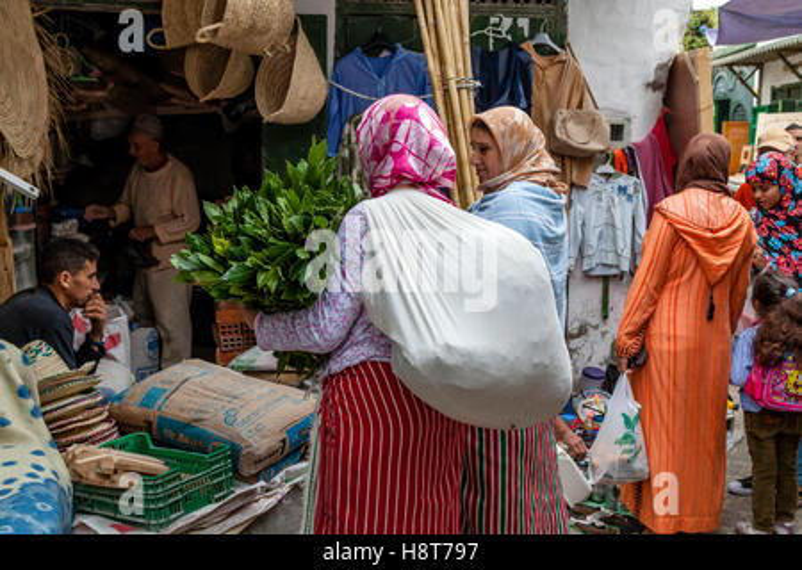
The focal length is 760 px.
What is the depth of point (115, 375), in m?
4.36
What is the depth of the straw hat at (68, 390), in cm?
320.9
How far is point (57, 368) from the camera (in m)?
3.27
